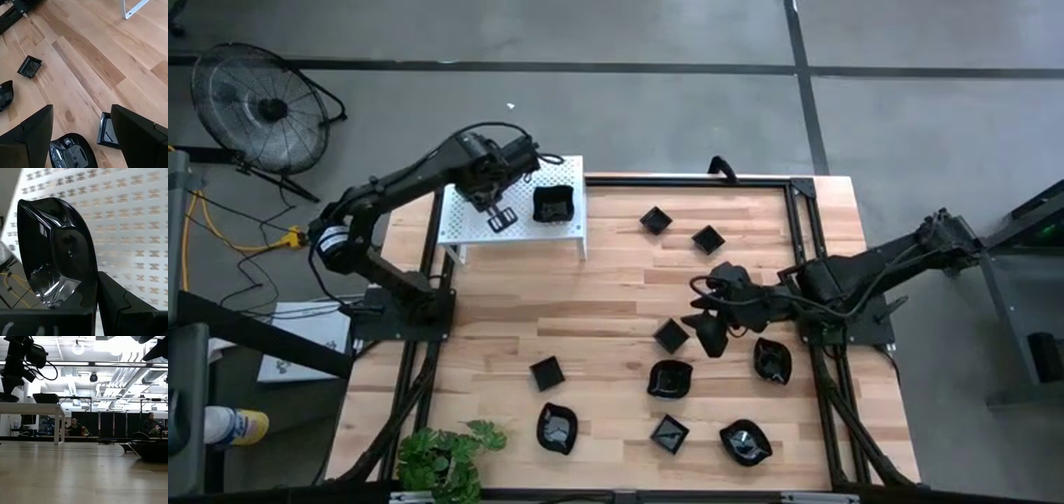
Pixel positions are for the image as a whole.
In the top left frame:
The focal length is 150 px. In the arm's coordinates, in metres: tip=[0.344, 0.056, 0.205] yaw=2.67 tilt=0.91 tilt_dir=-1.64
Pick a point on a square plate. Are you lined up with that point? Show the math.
Square plate: at (107, 130)
Going straight down, the gripper lands at: (127, 138)
Error right in the picture ≈ -0.033 m
Error up in the picture ≈ 0.014 m
Picture right, in the arm's axes = (cos(yaw), sin(yaw)) = (cos(2.67), sin(2.67)) = (-0.891, 0.454)
Picture up, in the arm's axes = (-sin(yaw), cos(yaw)) = (-0.454, -0.891)
Move = error right × picture right + error up × picture up = -0.033 × (-0.891, 0.454) + 0.014 × (-0.454, -0.891) = (0.023, -0.027) m
Target = tip + move = (0.344, 0.056) + (0.023, -0.027) = (0.367, 0.029) m
Length of the move = √(0.023² + (-0.027)²) = 0.035 m
Lined up (within 0.02 m)? 0.035 ≥ 0.02, so no
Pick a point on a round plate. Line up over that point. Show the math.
Round plate: at (72, 151)
Going straight down, the gripper lands at: (127, 138)
Error right in the picture ≈ -0.102 m
Error up in the picture ≈ -0.023 m
Picture right, in the arm's axes = (cos(yaw), sin(yaw)) = (cos(2.67), sin(2.67)) = (-0.891, 0.454)
Picture up, in the arm's axes = (-sin(yaw), cos(yaw)) = (-0.454, -0.891)
Move = error right × picture right + error up × picture up = -0.102 × (-0.891, 0.454) + (-0.023) × (-0.454, -0.891) = (0.101, -0.026) m
Target = tip + move = (0.344, 0.056) + (0.101, -0.026) = (0.445, 0.030) m
Length of the move = √(0.101² + (-0.026)²) = 0.104 m
Lined up to begin with (within 0.02 m)? 0.104 ≥ 0.02, so no
